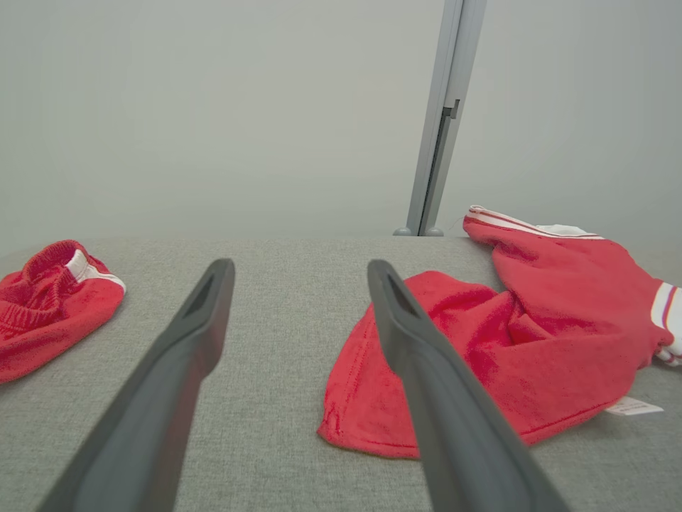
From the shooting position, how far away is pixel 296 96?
0.620 meters

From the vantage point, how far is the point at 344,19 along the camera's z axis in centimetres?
56.8

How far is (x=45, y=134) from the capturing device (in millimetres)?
608

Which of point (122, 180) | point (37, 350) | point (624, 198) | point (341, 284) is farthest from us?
point (624, 198)

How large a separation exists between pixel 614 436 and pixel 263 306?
25.8 cm

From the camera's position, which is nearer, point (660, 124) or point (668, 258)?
point (668, 258)

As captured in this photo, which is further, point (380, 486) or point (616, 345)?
point (616, 345)

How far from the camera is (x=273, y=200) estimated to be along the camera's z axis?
718 millimetres

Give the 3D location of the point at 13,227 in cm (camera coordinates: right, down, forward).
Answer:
(-73.6, -6.2, 70.1)

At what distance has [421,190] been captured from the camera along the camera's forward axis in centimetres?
74.0

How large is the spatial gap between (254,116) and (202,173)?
15.8 cm

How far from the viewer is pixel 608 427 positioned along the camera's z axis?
228 mm

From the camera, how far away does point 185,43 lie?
0.560 meters

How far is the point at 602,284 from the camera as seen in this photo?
11.54 inches

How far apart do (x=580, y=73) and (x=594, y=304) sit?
0.579 meters

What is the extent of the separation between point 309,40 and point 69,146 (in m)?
0.504

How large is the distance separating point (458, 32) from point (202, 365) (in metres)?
0.702

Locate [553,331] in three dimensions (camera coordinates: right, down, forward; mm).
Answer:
(146, 52, 252)

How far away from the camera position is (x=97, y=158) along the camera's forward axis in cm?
64.1

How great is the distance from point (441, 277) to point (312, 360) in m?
0.125

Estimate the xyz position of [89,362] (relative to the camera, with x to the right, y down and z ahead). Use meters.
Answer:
(-0.185, 0.079, 0.239)

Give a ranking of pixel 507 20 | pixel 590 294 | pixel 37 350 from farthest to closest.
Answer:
pixel 507 20
pixel 590 294
pixel 37 350
